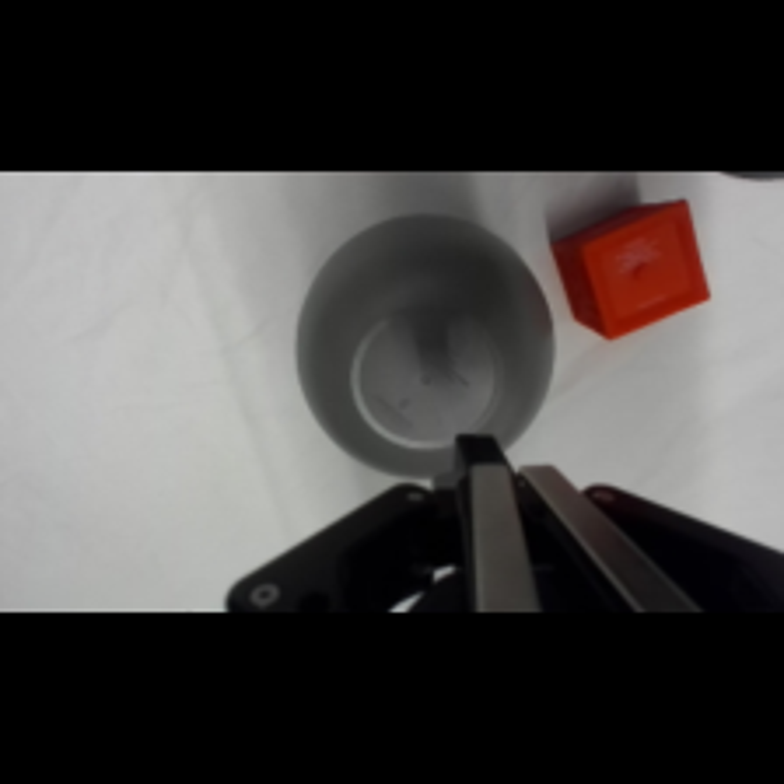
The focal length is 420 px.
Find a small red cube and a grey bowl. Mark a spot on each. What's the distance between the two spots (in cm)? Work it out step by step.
Small red cube: pixel (631, 271), depth ≈ 22.1 cm
Grey bowl: pixel (421, 334), depth ≈ 21.8 cm
Offset across the image ≈ 11.5 cm
Depth offset = 22.1 − 21.8 = 0.3 cm
Distance = √(offset across the image² + depth offset²) = √(11.5² + 0.3²) = 11.5 cm
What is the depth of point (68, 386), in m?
0.30
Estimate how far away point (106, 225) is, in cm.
26.7
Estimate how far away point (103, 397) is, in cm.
30.3
